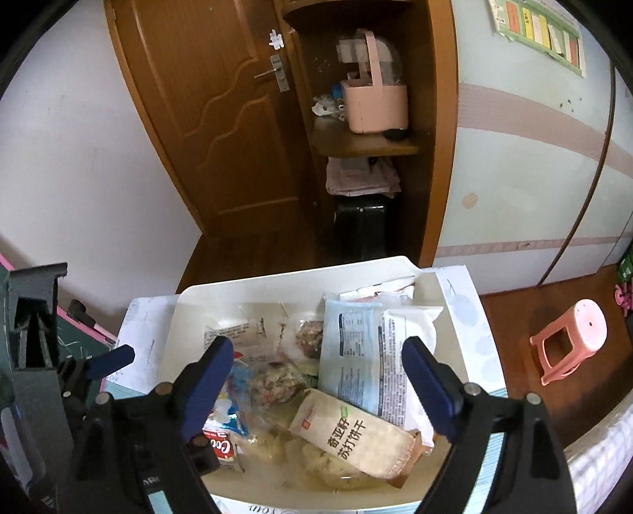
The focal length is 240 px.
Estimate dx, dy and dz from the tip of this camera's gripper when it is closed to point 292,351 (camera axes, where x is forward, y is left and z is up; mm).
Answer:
(156, 31, -61)

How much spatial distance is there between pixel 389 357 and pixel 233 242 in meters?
1.488

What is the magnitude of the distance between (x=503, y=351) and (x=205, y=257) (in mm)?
1755

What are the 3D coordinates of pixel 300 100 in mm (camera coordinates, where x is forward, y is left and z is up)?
(890, 73, 774)

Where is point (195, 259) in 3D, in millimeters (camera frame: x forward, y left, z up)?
(1423, 785, 81)

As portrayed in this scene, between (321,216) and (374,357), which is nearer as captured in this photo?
(374,357)

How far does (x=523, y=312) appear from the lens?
85.5 centimetres

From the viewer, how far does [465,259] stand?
777mm

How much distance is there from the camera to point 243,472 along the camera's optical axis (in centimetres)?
20.0

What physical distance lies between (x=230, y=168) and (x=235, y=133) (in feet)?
0.703

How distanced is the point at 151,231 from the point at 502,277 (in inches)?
68.90

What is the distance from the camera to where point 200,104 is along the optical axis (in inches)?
34.58

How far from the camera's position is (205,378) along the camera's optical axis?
0.080 meters

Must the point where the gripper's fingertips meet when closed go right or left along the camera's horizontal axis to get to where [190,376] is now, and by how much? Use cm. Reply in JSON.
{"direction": "left", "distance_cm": 5.0}

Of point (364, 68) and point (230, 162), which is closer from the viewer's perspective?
point (364, 68)

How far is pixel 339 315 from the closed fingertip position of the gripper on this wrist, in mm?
115

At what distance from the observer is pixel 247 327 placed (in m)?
0.286

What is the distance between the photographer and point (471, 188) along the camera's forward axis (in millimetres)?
547

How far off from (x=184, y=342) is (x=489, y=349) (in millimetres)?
395

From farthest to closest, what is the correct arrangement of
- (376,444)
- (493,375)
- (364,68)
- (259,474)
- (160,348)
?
1. (364,68)
2. (160,348)
3. (493,375)
4. (259,474)
5. (376,444)

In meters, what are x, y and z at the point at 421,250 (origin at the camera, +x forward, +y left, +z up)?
(0.724, -0.333, 0.068)

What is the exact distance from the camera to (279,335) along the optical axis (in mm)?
293

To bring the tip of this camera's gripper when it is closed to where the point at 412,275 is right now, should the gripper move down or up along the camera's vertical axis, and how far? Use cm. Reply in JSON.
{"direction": "up", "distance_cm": 3.3}

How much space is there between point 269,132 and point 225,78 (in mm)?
374

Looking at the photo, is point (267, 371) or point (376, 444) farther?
point (267, 371)

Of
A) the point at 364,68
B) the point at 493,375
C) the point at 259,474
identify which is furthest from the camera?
the point at 364,68

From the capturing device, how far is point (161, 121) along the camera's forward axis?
2.990 feet
